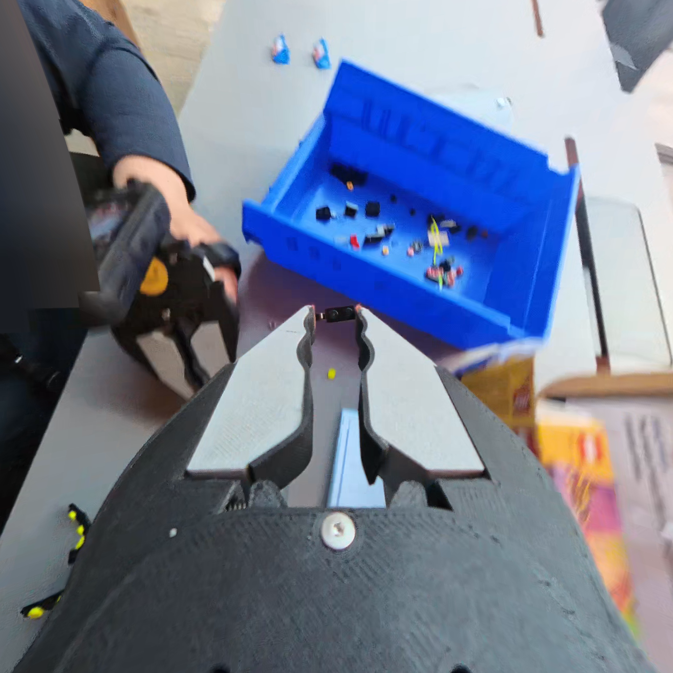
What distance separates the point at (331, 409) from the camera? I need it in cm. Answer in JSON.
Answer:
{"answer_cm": 29.7}
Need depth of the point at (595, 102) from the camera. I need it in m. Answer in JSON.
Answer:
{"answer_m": 0.514}
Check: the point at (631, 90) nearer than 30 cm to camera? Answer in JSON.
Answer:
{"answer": false}
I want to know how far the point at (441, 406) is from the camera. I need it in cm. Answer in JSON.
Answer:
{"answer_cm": 8.0}
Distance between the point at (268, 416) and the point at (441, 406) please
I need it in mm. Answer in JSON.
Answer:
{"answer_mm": 48}
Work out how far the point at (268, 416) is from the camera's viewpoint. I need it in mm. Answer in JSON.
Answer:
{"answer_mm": 76}
